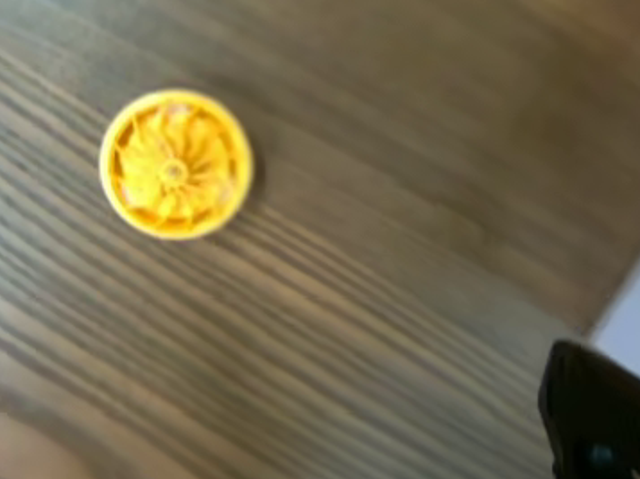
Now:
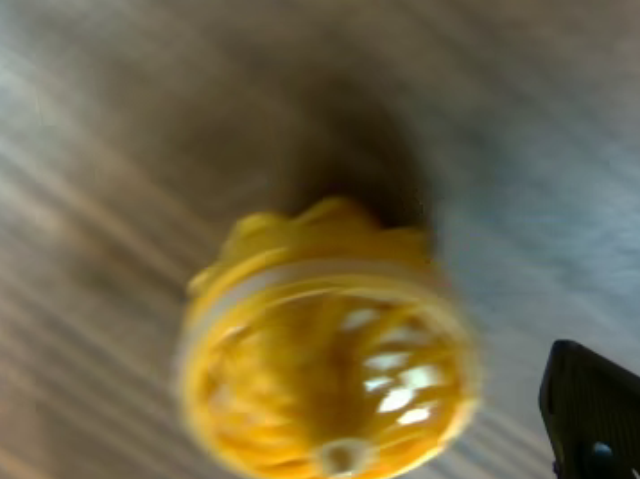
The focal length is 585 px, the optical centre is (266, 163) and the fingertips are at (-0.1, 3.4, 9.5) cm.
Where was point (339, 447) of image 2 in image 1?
[174, 165]
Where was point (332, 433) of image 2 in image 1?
[174, 159]
